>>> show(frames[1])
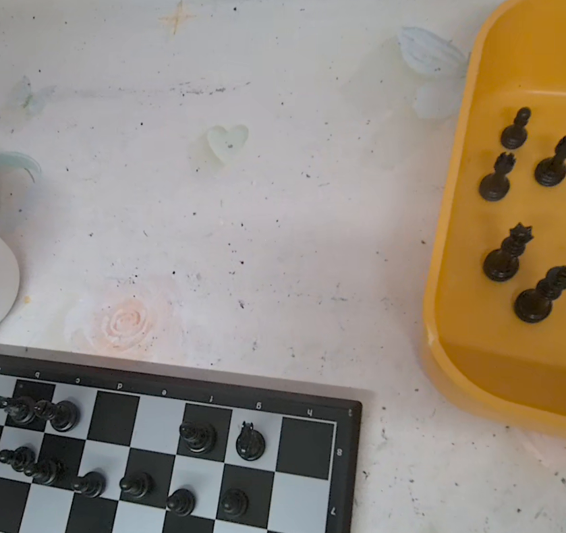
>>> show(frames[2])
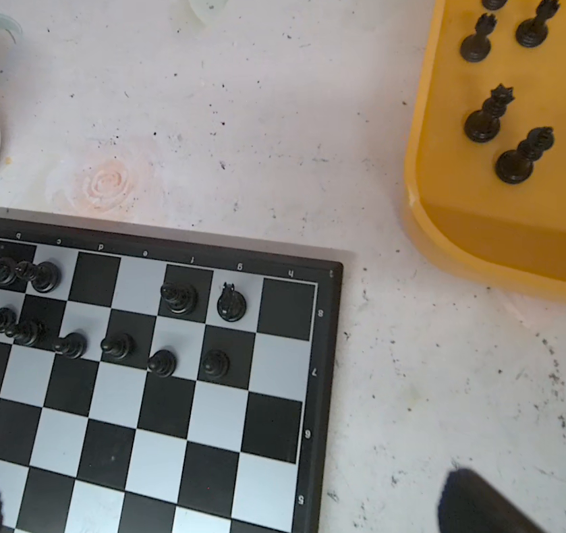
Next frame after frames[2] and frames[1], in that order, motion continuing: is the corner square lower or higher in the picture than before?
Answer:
lower
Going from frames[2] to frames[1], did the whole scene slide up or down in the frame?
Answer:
down
